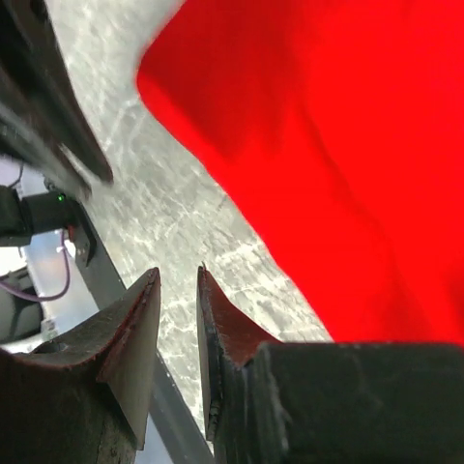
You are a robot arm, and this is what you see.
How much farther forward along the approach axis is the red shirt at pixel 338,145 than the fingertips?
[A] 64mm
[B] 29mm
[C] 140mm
[A]
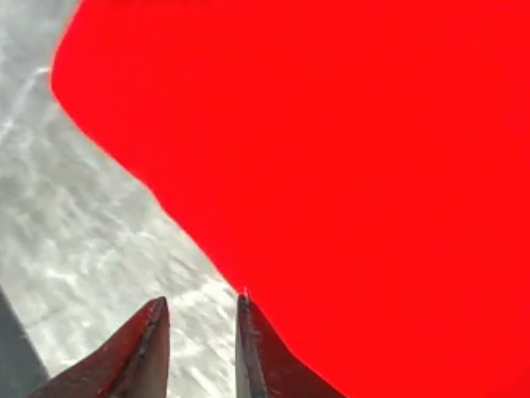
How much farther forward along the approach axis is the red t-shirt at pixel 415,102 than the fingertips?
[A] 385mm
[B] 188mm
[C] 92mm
[C]
